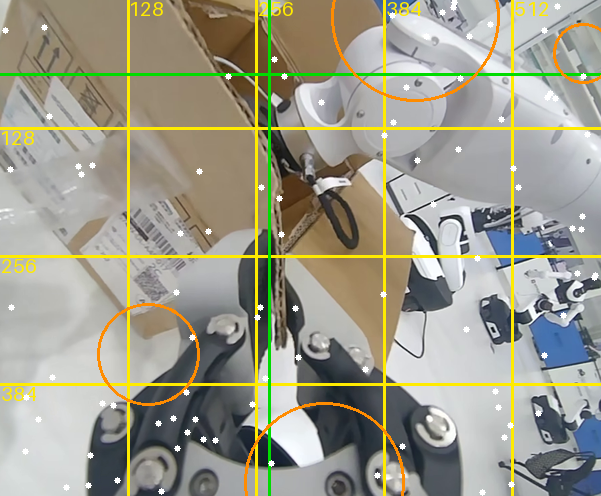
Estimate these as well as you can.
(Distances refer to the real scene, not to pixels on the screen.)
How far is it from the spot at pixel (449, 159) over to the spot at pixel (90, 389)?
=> 36.1 centimeters.
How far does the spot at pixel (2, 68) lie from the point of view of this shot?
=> 19.2 centimeters.
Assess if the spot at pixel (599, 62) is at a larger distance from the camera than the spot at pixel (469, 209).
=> Yes.
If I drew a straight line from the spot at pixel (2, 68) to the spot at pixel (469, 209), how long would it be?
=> 241.4 centimeters.
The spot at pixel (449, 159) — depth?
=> 28.5 centimeters.
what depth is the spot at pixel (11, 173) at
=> 24.5 centimeters.
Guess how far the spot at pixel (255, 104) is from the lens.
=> 28.6 centimeters.
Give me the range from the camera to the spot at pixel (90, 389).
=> 24.3 centimeters.
